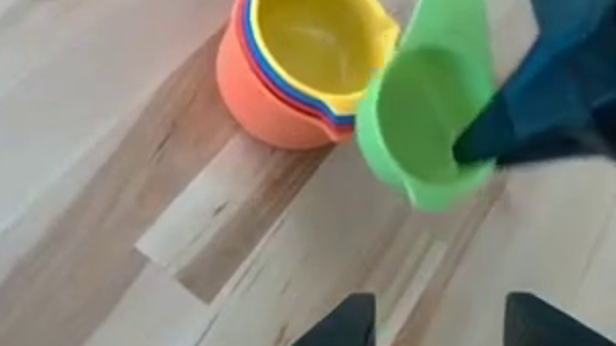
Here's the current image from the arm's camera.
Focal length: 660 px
Give me the range from the camera to the yellow cup seen at (308, 27). A rough figure will do. -> The camera is 14 inches from the yellow cup seen at (308, 27).
What's the depth to the surface at (299, 125)? A rough figure will do. -> Estimated at 12 inches.
Is distance camera to the green measuring cup seen at (423, 100) smaller than 30 inches? -> yes
Between the green measuring cup seen at (423, 100) and the yellow cup seen at (308, 27), how far is it? A rough figure will do. -> Best guess: 3 inches.
